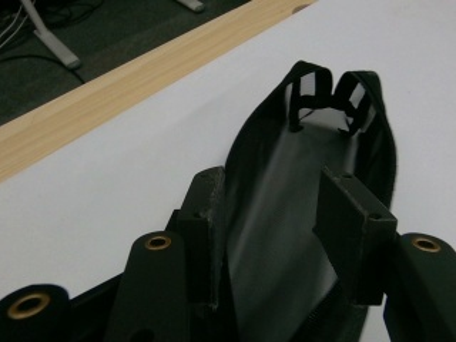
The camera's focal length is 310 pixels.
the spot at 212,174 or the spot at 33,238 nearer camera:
spot at 212,174
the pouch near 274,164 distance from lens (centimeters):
24.3
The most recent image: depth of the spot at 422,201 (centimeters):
21.9
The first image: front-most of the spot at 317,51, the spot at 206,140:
spot at 206,140
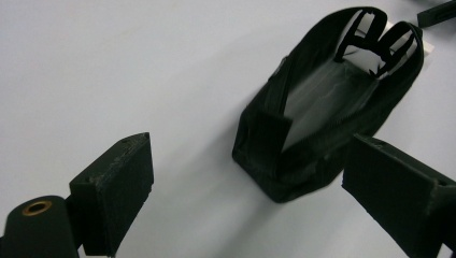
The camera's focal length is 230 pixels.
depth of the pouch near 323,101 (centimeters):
22.9
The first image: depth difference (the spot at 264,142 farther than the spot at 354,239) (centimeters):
16.7
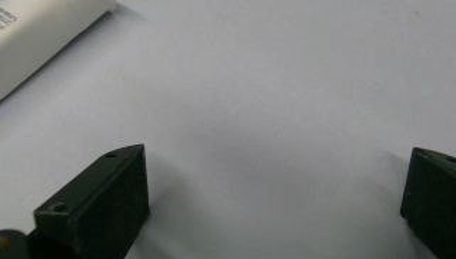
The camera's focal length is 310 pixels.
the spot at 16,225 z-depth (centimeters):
10.1
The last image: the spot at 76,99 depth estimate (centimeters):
12.5
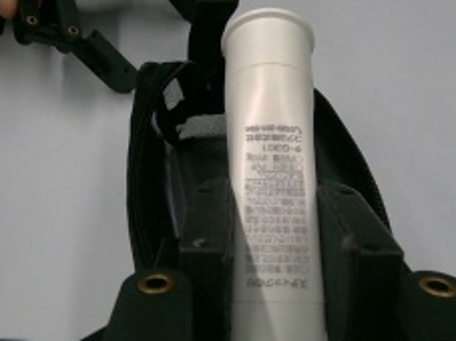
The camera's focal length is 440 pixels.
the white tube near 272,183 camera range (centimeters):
9.6
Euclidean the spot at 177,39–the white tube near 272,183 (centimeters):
24.7
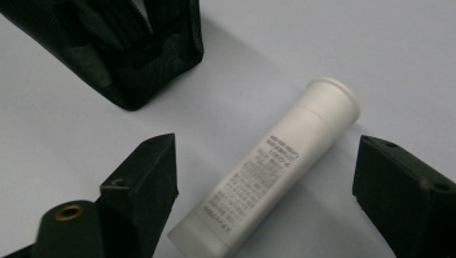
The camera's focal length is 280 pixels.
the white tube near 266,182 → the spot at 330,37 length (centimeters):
10.7
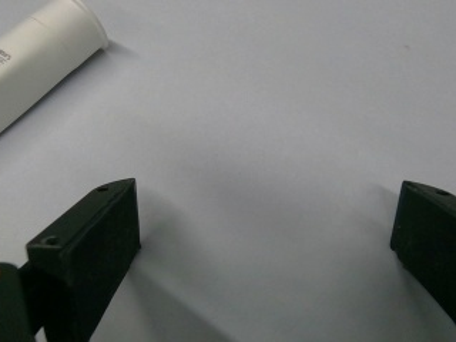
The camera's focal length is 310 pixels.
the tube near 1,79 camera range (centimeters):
11.3
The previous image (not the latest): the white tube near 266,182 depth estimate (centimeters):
9.9
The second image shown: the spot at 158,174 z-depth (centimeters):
18.1
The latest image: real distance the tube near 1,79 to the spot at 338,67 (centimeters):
13.5
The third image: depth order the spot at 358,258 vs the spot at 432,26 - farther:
spot at 432,26
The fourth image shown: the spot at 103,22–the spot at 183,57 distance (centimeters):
8.0
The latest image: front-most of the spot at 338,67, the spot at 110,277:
spot at 110,277
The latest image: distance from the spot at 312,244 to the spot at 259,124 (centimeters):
5.1
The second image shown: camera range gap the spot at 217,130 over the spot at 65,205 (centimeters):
14.8
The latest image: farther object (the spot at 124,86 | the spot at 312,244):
spot at 124,86
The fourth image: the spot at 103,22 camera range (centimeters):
33.6
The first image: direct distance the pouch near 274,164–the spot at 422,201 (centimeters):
11.3
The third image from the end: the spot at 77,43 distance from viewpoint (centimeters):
25.6
